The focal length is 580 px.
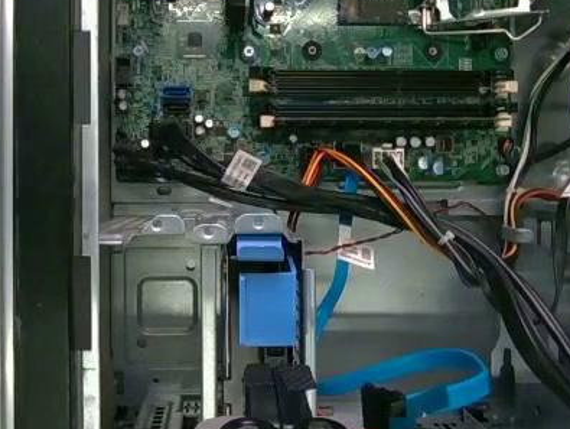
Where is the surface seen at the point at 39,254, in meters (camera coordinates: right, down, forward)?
(-0.080, 0.013, 0.182)

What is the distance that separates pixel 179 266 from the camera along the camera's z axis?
0.359 metres

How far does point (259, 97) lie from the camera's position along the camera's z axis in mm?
335

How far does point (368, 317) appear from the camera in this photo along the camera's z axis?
1.240 ft

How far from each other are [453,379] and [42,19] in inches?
12.92

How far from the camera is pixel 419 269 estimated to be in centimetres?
38.0

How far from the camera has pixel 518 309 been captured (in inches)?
10.89

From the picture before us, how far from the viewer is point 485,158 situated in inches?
14.28

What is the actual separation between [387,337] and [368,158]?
12.1 centimetres

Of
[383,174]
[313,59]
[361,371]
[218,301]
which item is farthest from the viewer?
[313,59]

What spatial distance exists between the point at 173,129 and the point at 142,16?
8.9cm

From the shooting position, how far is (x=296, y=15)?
343 millimetres

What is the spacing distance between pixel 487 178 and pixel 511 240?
0.045 metres

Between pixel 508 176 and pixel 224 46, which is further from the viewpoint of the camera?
pixel 508 176

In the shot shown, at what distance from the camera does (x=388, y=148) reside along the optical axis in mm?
334

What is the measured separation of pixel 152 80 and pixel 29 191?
0.171 meters

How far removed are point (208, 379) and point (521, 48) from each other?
0.292 meters

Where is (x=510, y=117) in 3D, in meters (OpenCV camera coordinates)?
(0.132, -0.057, 0.345)

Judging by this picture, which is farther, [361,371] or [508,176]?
[508,176]

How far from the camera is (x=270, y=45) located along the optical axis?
342 millimetres

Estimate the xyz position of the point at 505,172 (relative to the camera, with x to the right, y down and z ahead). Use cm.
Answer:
(13.5, -2.6, 36.2)

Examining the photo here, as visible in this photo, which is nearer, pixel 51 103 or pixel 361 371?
pixel 51 103

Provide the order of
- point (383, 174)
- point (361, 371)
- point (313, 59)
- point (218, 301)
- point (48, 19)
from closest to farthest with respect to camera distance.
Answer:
point (48, 19)
point (218, 301)
point (361, 371)
point (383, 174)
point (313, 59)
